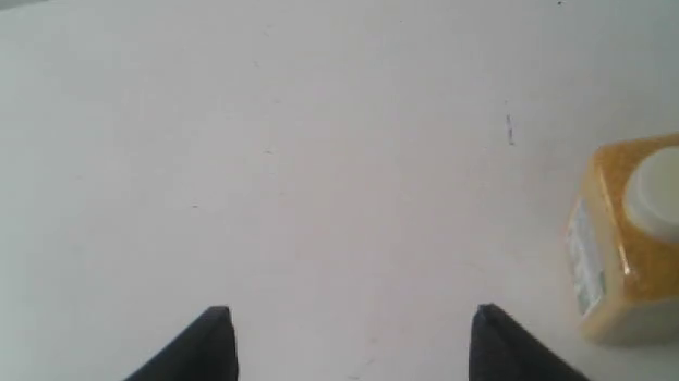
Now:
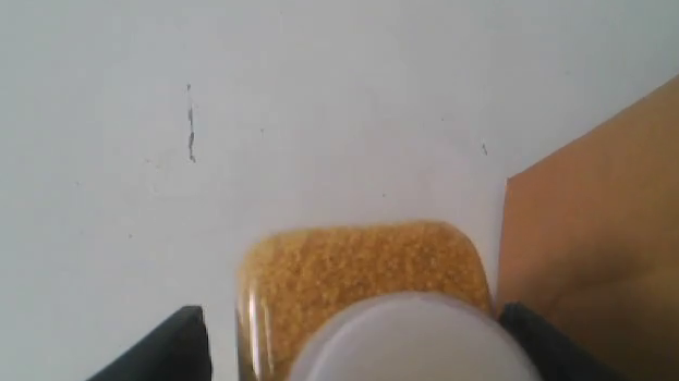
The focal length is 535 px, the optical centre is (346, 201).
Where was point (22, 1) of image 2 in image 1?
[404, 71]
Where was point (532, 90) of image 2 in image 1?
out of view
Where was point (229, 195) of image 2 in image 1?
[537, 166]
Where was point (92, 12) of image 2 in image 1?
[442, 71]
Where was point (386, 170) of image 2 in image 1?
hidden
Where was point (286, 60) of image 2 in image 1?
[565, 81]
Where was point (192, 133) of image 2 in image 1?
[510, 129]
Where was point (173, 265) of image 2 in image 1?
[509, 207]
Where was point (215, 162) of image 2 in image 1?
[526, 148]
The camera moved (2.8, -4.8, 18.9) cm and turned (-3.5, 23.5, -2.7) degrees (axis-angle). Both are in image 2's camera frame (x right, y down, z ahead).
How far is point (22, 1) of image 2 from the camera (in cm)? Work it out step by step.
Match in image 1: (404, 71)
Lens distortion: small
Corrected for the turn = (404, 71) rotated by (3.5, -23.5, 2.7) degrees = (186, 27)
Disparity in x = 186 − 22 = 164 px
Pixels from centre = 186 − 346 = -160 px
Depth = (focal length × move right − pixels from centre × move ahead) / disparity = (535 × 2.8 − (-160) × 18.9) / 164 = (1498 − (-3024)) / 164 = 4522 / 164 = 27.6 cm
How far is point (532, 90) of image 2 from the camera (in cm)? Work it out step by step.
Match in image 1: out of view, so can't triangulate
Depth by eye ≈ 31.1 cm
